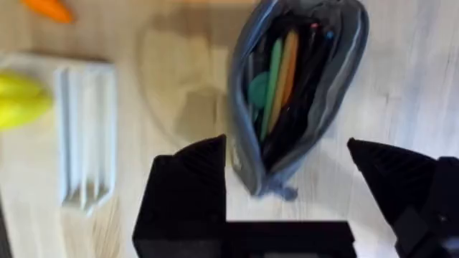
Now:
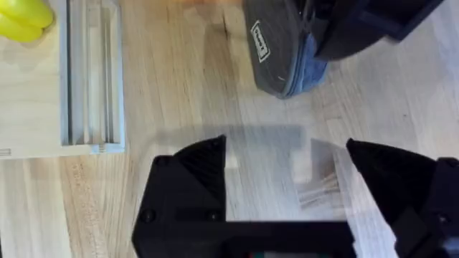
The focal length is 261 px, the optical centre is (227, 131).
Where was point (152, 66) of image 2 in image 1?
[143, 128]
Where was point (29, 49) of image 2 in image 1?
[30, 120]
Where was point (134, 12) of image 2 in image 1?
[130, 73]
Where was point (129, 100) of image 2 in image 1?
[120, 153]
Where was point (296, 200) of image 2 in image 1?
out of view
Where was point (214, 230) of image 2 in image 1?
on the gripper
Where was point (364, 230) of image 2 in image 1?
out of view
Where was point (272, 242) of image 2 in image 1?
on the gripper
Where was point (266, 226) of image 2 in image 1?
on the gripper
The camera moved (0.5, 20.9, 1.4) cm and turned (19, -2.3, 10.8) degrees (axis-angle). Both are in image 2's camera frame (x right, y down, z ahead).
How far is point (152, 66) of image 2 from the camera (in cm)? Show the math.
Match in image 1: (143, 128)
Lens distortion: small
Corrected for the turn = (143, 128) rotated by (-19, 2.3, -10.8) degrees = (159, 233)
Parallax in y = 233 − 66 = 167 px
Pixels from centre = 233 − 131 = 102 px
Depth = (focal length × move down − pixels from centre × move ahead) ÷ parallax = (261 × 20.9 − 102 × 1.4) ÷ 167 = (5454.9 − 142.8) ÷ 167 = 5312.1 ÷ 167 = 31.8 cm
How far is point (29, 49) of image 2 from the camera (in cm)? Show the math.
Match in image 1: (30, 120)
Lens distortion: small
Corrected for the turn = (30, 120) rotated by (-19, 2.3, -10.8) degrees = (44, 246)
Parallax in y = 246 − 49 = 197 px
Pixels from centre = 246 − 131 = 115 px
Depth = (focal length × move down − pixels from centre × move ahead) ÷ parallax = (261 × 20.9 − 115 × 1.4) ÷ 197 = (5454.9 − 161) ÷ 197 = 5293.9 ÷ 197 = 26.9 cm
